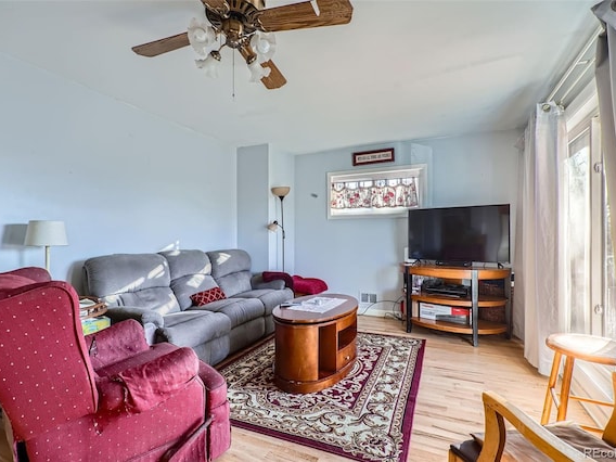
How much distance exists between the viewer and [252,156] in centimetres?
438

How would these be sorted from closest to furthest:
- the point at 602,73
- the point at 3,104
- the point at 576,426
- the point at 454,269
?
1. the point at 576,426
2. the point at 602,73
3. the point at 3,104
4. the point at 454,269

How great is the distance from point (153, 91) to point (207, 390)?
8.26ft

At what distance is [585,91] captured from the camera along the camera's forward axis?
2062mm

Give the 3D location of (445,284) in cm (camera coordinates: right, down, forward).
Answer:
(163, 64, 354)

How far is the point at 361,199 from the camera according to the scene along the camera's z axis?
4.38 m

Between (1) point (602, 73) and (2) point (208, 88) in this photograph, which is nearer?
(1) point (602, 73)

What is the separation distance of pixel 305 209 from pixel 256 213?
802mm

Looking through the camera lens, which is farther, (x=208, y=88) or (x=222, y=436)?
(x=208, y=88)

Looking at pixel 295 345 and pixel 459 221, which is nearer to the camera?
pixel 295 345

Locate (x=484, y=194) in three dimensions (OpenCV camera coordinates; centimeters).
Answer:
(219, -45, 371)

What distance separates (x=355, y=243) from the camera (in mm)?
4377

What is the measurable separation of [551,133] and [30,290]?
130 inches

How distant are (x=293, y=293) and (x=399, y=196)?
196 centimetres

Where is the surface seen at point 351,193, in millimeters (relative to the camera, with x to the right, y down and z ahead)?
(655, -556, 4440)

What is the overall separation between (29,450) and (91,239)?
6.73 ft

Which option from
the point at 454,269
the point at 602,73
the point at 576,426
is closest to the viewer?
the point at 576,426

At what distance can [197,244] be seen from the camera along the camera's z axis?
12.6 ft

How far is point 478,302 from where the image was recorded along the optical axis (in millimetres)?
3137

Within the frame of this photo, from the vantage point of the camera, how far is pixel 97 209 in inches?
107

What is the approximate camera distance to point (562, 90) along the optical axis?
7.98ft

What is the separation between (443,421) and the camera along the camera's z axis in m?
1.82

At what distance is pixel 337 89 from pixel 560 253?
220 cm
